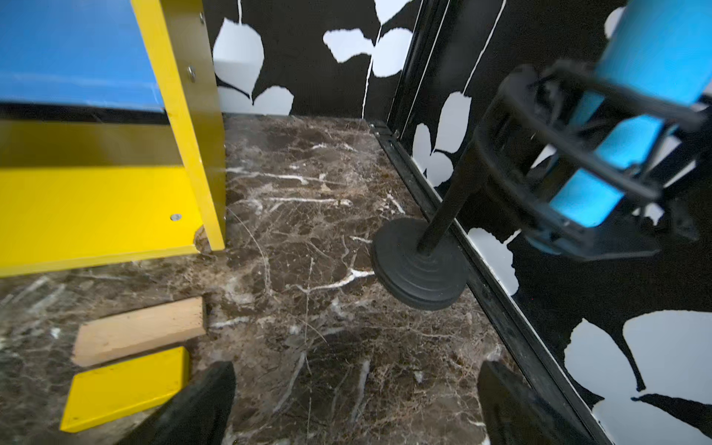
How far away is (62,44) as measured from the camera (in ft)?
0.495

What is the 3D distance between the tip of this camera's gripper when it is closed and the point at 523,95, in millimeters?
126

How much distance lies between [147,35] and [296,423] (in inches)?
9.20

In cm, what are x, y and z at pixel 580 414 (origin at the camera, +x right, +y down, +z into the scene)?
(21.6, 16.4, 23.6)

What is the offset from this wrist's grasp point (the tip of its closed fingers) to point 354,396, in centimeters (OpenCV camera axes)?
(0.1, 7.0, 9.8)

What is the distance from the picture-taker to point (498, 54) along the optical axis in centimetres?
33.5

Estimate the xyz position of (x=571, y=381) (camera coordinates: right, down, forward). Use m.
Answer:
(0.252, 0.164, 0.287)

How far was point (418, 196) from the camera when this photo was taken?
388 millimetres

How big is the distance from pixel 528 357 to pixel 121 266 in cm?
39.8

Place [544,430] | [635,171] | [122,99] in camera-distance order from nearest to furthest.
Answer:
1. [544,430]
2. [635,171]
3. [122,99]

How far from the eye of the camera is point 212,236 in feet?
0.762

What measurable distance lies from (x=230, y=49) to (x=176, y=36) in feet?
0.949

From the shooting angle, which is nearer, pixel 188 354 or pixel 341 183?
pixel 188 354

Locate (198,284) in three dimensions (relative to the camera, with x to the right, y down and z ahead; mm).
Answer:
(-137, 46, 222)

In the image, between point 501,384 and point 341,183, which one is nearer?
point 501,384

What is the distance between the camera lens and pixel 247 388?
0.182 metres

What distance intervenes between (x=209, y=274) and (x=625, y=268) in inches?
15.57

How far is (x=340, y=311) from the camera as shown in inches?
9.24

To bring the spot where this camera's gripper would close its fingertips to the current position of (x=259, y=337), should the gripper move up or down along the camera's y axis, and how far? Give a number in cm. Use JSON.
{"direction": "down", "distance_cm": 3.3}

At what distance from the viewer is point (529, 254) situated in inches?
12.49

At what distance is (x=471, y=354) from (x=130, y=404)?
26.2 centimetres

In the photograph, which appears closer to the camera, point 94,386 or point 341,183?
point 94,386

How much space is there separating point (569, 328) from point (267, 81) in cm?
53.8

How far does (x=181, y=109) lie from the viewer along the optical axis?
0.152 meters

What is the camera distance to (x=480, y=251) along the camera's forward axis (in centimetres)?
38.2

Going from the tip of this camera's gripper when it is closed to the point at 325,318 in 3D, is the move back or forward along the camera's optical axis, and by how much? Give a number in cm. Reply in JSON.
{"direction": "forward", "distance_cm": 13.2}

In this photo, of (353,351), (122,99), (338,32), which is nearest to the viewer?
(122,99)
